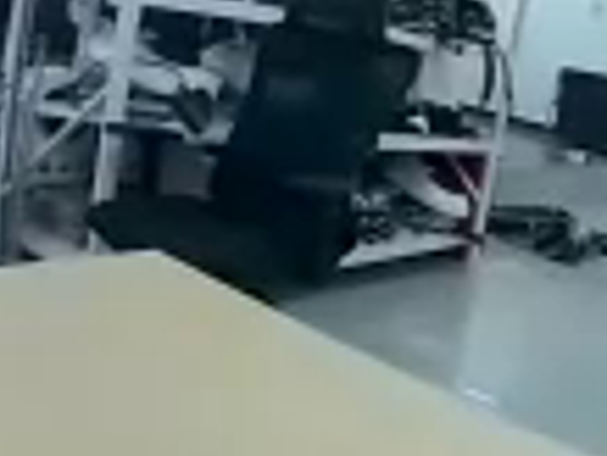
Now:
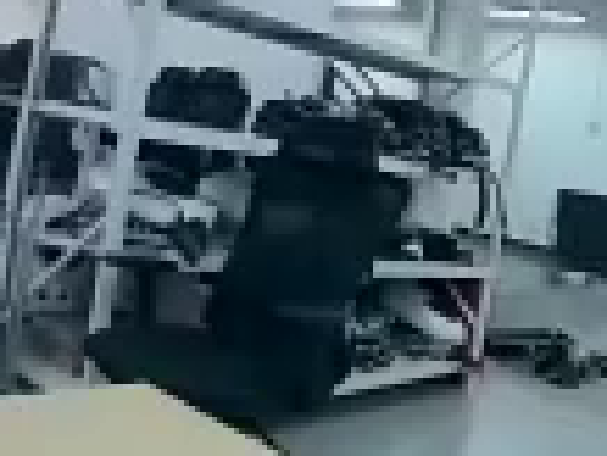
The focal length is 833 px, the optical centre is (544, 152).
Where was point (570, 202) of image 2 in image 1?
[572, 81]
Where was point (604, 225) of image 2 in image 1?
[605, 105]
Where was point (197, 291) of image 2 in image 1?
[201, 162]
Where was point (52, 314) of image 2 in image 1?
[55, 185]
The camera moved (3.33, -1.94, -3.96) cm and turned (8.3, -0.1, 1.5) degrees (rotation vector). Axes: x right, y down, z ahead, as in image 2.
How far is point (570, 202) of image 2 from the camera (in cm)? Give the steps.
Match in image 1: (572, 81)
Lens distortion: small
With the camera's turn undone = (572, 81) rotated by (-8.3, 0.1, -1.5) degrees = (573, 201)
Shift in x = 573 - 570 = 3 px, too small to triangulate
Depth: about 547.5 cm
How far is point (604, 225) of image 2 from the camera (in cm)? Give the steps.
Match in image 1: (605, 105)
Lens distortion: small
With the camera's turn undone = (605, 105) rotated by (-8.3, 0.1, -1.5) degrees = (607, 224)
Shift in x = 607 - 604 = 3 px, too small to triangulate
Depth: about 535.6 cm
